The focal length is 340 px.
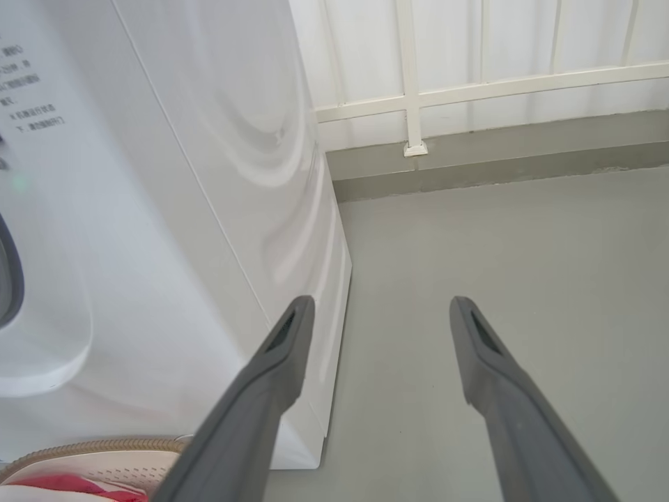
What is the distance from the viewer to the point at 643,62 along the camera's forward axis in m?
0.80

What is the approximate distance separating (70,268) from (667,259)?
0.84 metres

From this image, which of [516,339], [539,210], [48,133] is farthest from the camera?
[539,210]

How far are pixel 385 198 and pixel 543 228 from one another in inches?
16.14

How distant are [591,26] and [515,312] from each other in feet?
2.60

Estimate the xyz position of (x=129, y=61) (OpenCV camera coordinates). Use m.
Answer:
(-0.111, -0.103, 0.193)

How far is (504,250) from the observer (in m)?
0.67

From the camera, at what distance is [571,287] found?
55.8cm

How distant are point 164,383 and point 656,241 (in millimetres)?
828

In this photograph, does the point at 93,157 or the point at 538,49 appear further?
the point at 538,49

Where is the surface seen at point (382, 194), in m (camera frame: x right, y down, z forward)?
(0.134, -0.158, 0.943)

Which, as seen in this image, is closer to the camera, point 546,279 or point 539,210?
point 546,279

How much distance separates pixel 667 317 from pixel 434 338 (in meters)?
0.36

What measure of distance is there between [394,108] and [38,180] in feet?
2.71

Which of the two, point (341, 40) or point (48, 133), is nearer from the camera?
point (48, 133)

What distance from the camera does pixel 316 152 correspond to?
0.55 m

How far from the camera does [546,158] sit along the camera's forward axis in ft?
2.69

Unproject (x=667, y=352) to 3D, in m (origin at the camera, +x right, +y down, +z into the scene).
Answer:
(0.470, 0.145, 0.429)

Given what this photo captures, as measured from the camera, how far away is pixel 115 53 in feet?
0.60

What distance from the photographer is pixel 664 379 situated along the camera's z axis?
404 millimetres

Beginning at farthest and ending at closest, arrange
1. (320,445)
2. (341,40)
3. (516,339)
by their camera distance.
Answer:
(341,40), (516,339), (320,445)

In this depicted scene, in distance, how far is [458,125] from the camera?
1.02 meters

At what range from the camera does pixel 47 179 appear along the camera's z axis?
20.1 cm
